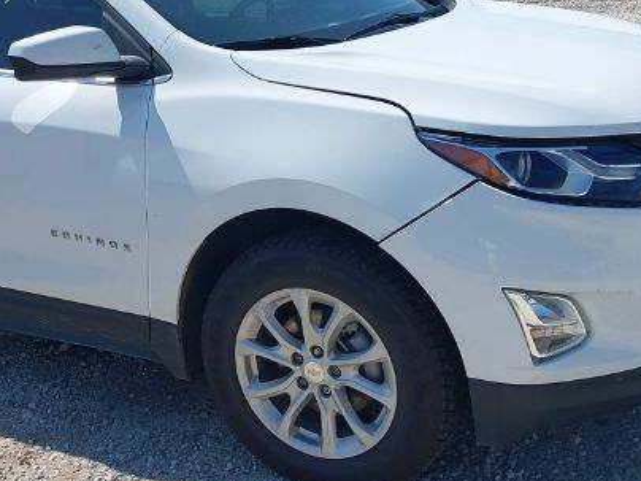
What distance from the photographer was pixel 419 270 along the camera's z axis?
10.7 feet

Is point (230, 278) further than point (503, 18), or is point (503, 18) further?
point (503, 18)

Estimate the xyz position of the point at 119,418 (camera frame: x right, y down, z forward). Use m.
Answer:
(-0.73, 0.65, 4.33)

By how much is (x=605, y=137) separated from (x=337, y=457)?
1.22 meters

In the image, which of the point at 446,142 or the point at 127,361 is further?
the point at 127,361

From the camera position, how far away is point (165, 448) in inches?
161

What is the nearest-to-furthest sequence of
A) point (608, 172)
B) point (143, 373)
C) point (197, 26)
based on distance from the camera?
point (608, 172)
point (197, 26)
point (143, 373)

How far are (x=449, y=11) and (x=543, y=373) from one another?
1713 millimetres

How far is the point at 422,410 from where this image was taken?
11.1 feet

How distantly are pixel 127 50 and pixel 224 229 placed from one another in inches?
27.4

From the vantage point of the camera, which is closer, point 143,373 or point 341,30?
point 341,30

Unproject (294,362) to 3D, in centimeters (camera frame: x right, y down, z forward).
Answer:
(-8, 36, 358)

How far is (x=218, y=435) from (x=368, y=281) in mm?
1111

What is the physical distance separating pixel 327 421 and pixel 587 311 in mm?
853

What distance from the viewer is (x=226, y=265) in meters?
3.72

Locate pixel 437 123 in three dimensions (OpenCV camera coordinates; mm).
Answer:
(315, -320, 3267)

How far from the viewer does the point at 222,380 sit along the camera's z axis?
372 cm

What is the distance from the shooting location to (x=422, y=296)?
11.0ft

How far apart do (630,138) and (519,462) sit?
1143 millimetres

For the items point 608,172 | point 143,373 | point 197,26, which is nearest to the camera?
point 608,172

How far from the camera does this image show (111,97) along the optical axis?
3.77 metres

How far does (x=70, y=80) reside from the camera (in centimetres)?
381

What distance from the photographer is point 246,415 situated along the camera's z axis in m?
3.71
